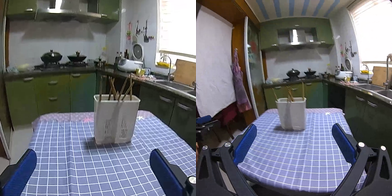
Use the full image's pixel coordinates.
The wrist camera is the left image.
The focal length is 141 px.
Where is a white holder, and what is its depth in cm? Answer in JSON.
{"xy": [116, 120], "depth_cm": 44.6}
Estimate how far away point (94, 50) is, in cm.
239.8
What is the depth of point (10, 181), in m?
0.070
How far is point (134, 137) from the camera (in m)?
0.512
